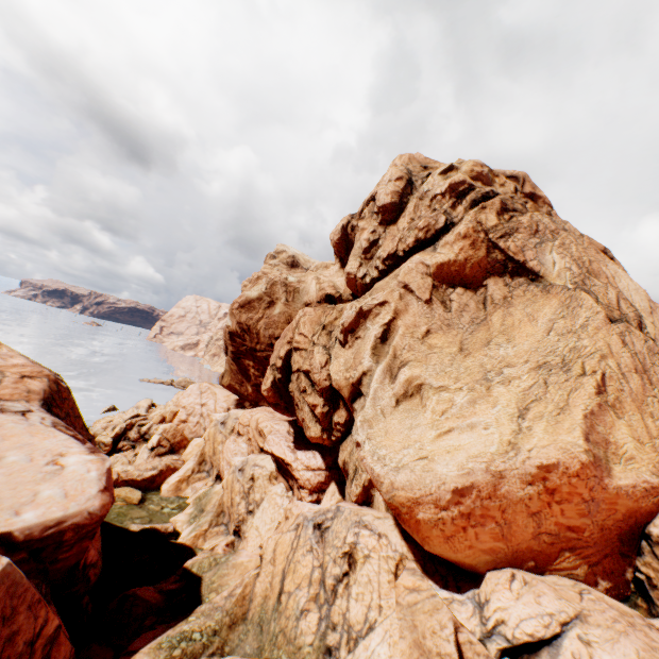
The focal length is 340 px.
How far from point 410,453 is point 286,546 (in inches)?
326

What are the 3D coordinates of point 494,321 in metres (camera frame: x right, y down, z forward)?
(8.86, -0.45, 18.13)

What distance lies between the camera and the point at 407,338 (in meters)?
17.2

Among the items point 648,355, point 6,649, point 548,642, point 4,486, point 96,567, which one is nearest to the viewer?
point 6,649

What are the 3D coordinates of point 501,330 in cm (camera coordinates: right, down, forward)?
(884, 1, 1743)

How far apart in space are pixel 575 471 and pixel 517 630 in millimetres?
5397

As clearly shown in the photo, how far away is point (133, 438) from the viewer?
4392 cm

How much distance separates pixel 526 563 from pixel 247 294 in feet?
97.8

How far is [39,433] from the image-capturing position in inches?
595

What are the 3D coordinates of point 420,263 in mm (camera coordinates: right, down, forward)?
(5150, -3786, 19178)

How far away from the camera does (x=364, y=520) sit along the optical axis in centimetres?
1524

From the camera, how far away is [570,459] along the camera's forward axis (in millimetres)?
11657

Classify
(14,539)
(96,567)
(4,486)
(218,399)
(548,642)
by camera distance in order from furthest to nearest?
1. (218,399)
2. (96,567)
3. (4,486)
4. (14,539)
5. (548,642)

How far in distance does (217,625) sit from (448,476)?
12230mm

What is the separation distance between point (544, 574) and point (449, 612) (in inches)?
173

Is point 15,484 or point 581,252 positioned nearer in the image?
point 15,484

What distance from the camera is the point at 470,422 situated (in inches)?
533

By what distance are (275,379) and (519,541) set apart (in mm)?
15865

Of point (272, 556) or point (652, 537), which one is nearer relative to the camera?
point (652, 537)

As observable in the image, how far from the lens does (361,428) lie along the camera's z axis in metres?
14.2

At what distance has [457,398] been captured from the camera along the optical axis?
14.4 meters

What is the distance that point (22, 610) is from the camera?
9.52m

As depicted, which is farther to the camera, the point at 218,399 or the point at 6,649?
the point at 218,399
